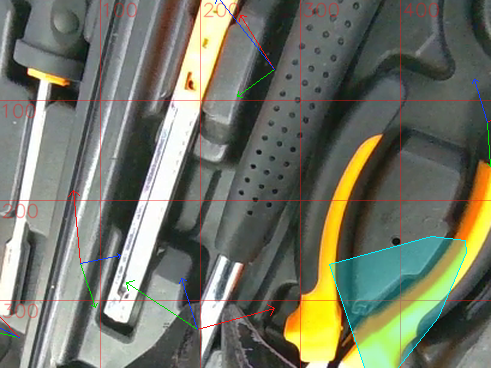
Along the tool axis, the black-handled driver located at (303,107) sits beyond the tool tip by four centimetres.
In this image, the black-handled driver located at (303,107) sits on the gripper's right.
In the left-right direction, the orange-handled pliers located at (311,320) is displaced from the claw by three centimetres to the right.
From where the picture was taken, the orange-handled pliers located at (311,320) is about sixteen centimetres away.
